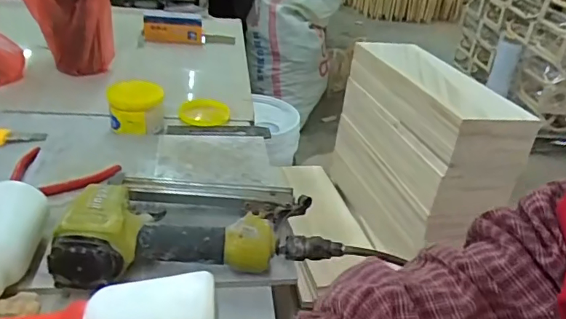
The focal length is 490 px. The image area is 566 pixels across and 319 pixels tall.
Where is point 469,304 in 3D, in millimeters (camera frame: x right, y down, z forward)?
(108, 84, 286)

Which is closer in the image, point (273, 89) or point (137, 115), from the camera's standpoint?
point (137, 115)

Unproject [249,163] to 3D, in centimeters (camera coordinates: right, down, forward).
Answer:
(-4.4, 0.5, 66.2)

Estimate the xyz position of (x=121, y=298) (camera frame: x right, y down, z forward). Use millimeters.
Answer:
(-127, 109, 388)

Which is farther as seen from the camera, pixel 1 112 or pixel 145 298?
pixel 1 112

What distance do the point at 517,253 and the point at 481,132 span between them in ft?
0.79

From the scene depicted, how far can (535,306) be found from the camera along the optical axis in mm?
284

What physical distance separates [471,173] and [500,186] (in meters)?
0.04

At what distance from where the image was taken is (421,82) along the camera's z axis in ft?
1.83

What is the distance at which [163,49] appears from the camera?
3.455ft

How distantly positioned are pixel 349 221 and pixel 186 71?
1.830ft

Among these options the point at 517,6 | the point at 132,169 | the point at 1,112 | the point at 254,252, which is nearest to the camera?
the point at 254,252

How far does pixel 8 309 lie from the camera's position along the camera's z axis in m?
0.40

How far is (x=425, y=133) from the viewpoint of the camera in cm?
55.6

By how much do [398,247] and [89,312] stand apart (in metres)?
0.37

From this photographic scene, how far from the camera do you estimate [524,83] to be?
2.40 metres

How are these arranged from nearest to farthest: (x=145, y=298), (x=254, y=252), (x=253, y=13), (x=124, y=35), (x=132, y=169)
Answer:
1. (x=145, y=298)
2. (x=254, y=252)
3. (x=132, y=169)
4. (x=124, y=35)
5. (x=253, y=13)

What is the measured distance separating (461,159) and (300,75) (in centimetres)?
166.8

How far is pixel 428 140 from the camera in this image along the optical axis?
552 mm

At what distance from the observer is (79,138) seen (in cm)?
68.1

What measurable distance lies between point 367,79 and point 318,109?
5.688ft

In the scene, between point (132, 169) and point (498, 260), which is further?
point (132, 169)

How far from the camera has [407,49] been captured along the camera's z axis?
73.8 centimetres
